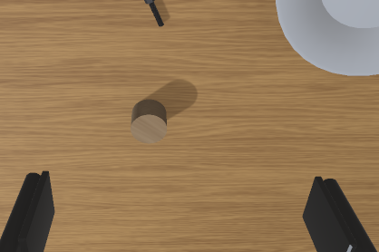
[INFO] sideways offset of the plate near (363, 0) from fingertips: right 13 centimetres
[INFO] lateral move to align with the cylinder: left 1 centimetre
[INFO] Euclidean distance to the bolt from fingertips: 17 centimetres
